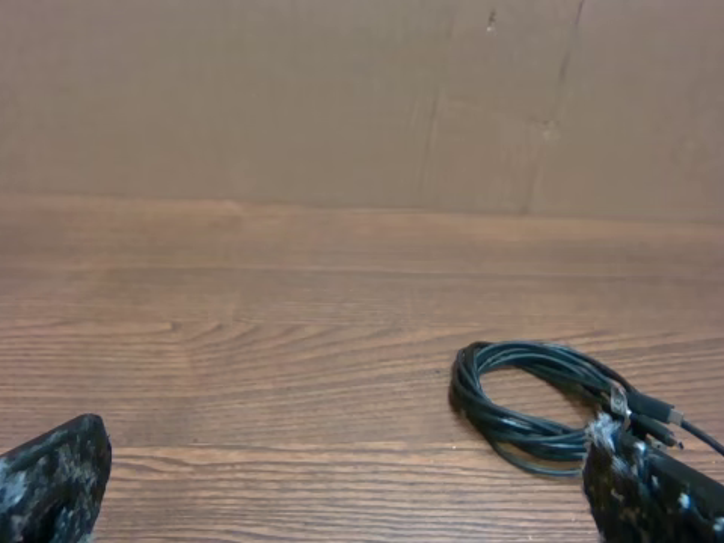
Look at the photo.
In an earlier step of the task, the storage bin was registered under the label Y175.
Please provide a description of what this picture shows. The picture shows a coiled dark cable lying on a brown wooden surface in front of a plain brownish backdrop, with two dark, mottled gripper fingers visible at the lower corners.
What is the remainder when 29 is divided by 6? The remainder is 5
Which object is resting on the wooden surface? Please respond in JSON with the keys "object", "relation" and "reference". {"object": "coiled dark cable", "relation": "on", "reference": "wooden surface"}
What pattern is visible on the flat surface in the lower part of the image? A wood grain pattern
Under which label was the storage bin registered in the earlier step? The storage bin was registered under the label Y175.
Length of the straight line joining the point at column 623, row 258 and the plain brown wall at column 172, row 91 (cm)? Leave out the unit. 54.1
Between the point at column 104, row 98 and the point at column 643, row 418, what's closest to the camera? point at column 643, row 418
